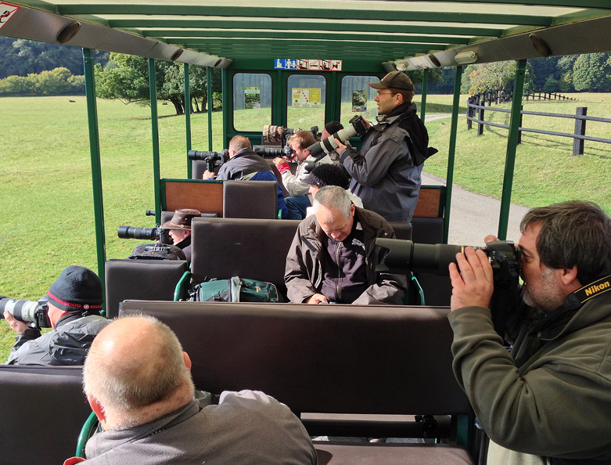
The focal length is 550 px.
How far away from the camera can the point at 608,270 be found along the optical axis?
1440mm

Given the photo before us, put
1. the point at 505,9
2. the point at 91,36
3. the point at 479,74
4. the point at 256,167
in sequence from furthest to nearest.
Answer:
the point at 479,74, the point at 256,167, the point at 91,36, the point at 505,9

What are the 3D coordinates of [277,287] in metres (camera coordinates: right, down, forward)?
(-0.20, 0.39, 3.91)

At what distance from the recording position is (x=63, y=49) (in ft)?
63.7

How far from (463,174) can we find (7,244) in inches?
523

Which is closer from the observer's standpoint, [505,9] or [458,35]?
[505,9]

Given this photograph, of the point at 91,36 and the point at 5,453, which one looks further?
the point at 91,36

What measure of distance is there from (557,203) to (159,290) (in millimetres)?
2599

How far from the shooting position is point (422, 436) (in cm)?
240

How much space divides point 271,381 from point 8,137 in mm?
23957

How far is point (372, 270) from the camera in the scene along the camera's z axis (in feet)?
10.1

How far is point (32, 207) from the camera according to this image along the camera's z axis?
15396 mm

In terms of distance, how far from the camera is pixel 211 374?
221 centimetres

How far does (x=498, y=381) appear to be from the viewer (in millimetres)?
1381

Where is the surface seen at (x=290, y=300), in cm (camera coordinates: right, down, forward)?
(-9, 40, 323)

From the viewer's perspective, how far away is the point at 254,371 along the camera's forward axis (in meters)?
2.20

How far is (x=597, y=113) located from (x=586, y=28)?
12293 millimetres

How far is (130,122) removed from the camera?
25.5 meters

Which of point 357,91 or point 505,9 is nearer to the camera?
point 505,9

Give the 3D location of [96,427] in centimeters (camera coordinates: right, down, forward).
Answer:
(-71, 66, 187)

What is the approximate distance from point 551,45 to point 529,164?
14192 mm

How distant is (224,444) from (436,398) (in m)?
1.07

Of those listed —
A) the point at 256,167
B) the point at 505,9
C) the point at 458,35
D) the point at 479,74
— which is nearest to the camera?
the point at 505,9
